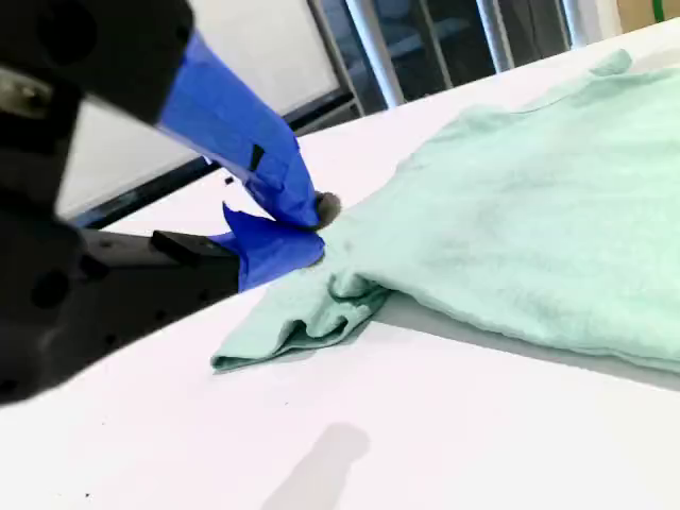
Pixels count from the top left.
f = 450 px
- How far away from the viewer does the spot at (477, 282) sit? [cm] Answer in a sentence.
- Along the camera's viewing axis, the spot at (477, 282) is 19.9 cm out.
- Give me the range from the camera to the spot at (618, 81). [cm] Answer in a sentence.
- The spot at (618, 81) is at a depth of 39.0 cm.
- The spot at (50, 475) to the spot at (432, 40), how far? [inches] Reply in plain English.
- Straight-line distance, the spot at (50, 475) to the spot at (432, 40): 90.6 in.
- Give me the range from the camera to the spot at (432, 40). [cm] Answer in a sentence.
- Looking through the camera, the spot at (432, 40) is about 214.4 cm away.
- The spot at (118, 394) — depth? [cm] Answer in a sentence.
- In this image, the depth of the spot at (118, 394) is roughly 25.7 cm.
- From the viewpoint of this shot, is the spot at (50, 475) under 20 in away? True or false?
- True.
